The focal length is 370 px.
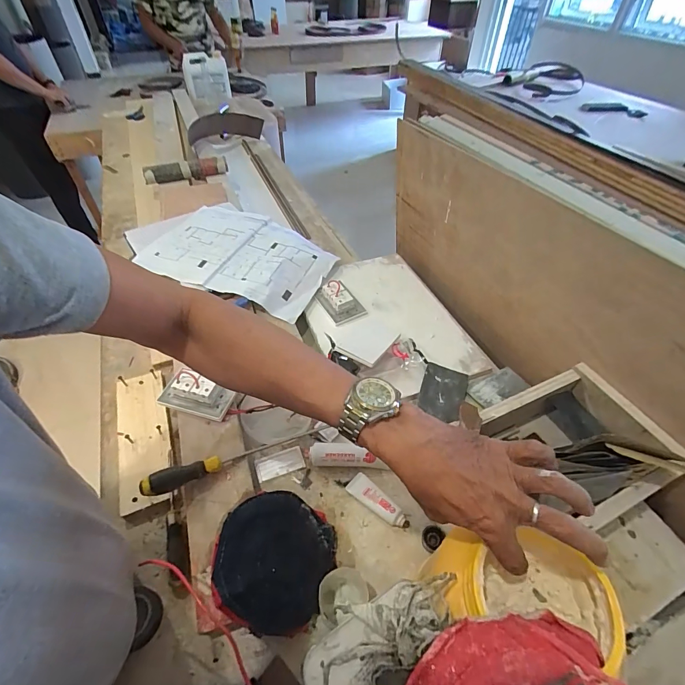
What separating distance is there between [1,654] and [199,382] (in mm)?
394

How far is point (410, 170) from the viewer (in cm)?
86.8

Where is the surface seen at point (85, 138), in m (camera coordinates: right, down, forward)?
(-1.445, -1.149, 2.056)

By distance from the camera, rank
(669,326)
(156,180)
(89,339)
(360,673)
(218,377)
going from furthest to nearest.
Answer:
1. (89,339)
2. (156,180)
3. (669,326)
4. (218,377)
5. (360,673)

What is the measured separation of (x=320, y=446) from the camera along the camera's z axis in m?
0.60

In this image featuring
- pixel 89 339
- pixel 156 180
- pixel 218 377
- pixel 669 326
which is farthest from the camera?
pixel 89 339

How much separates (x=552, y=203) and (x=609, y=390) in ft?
1.02

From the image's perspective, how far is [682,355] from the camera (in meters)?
0.48

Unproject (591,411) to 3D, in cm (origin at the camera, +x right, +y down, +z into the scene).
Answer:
(42.1, 11.7, 61.7)

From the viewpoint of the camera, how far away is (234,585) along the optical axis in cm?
43.6

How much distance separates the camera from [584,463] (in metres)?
0.44

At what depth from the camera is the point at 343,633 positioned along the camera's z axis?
277 mm

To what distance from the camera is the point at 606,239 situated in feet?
1.68

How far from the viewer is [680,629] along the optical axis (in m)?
0.45

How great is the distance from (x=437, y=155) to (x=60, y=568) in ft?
2.89

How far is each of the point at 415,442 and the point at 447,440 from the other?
0.03 meters

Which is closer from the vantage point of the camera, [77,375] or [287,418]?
[287,418]

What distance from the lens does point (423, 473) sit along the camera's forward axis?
0.31m

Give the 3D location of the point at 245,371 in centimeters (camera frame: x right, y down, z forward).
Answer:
(-9.3, 2.8, 34.9)

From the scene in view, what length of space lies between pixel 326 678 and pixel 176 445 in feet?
1.55

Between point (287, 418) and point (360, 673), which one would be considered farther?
point (287, 418)

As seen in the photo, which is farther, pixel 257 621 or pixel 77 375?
pixel 77 375

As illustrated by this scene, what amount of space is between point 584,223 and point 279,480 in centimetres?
60.5
